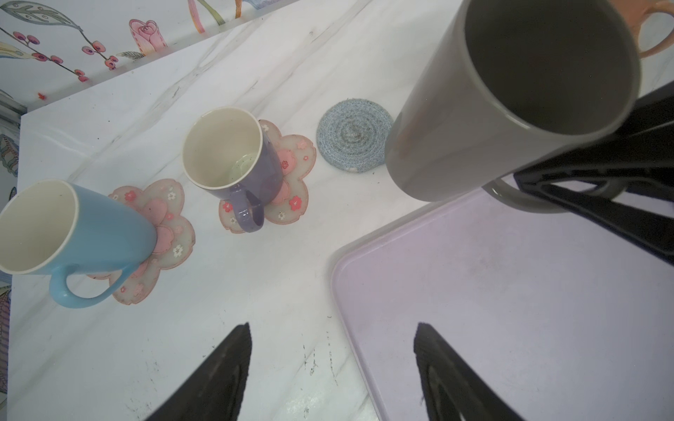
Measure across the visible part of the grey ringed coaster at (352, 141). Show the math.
Physical size ≈ 10.4 cm
Edge pixels: (345, 170), (360, 98)
Apparent size = √((360 - 345)² + (170 - 98)²) = 74 px
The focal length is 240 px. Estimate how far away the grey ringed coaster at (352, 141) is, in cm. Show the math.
Depth = focal length × physical size / apparent size = 240 × 10.4 / 74 = 33.7 cm
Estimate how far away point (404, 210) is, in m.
0.29
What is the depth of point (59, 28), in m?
0.36
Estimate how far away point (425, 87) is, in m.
0.13
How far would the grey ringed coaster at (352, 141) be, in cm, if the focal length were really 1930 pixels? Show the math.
Depth = focal length × physical size / apparent size = 1930 × 10.4 / 74 = 271.2 cm
